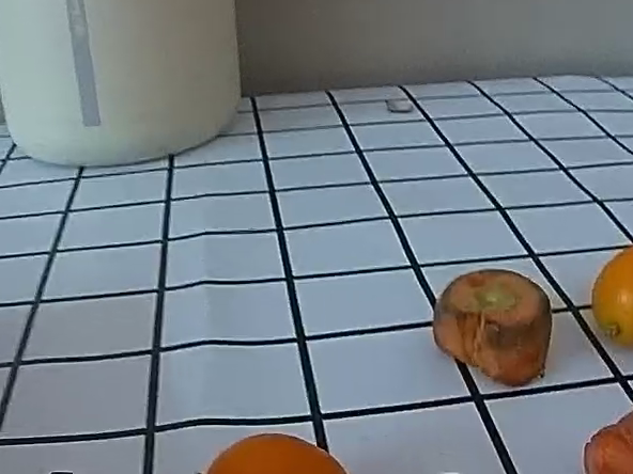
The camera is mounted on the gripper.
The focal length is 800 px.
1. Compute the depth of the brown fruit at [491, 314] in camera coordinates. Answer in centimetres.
22.7 cm.
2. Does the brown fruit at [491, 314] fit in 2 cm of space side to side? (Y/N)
N.
